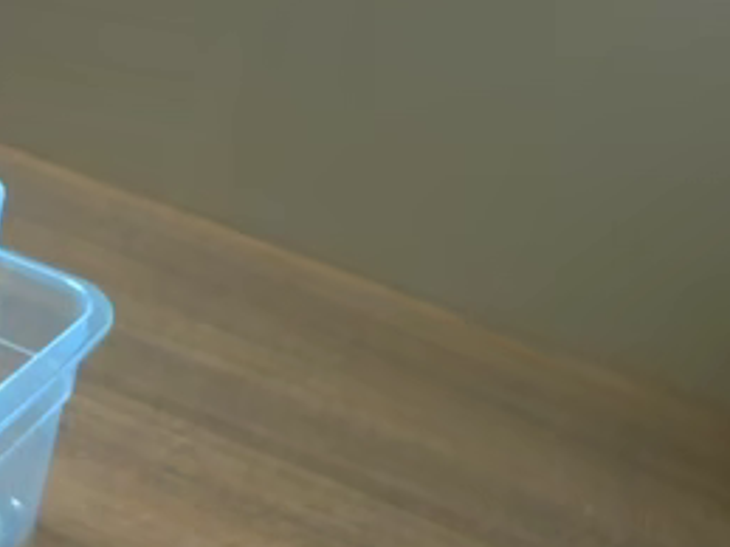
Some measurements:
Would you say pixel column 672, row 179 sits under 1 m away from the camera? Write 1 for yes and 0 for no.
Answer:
1
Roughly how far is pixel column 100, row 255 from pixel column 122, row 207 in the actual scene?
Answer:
0.080 m
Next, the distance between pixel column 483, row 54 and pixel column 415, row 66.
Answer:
0.043 m
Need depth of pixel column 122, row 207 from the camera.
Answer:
0.625 m
